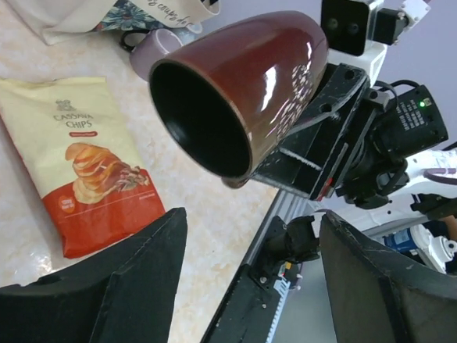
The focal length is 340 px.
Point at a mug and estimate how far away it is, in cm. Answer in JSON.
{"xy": [233, 85], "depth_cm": 13.8}
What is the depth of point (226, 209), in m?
0.74
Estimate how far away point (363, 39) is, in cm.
25.1
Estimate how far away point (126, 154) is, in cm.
58.2
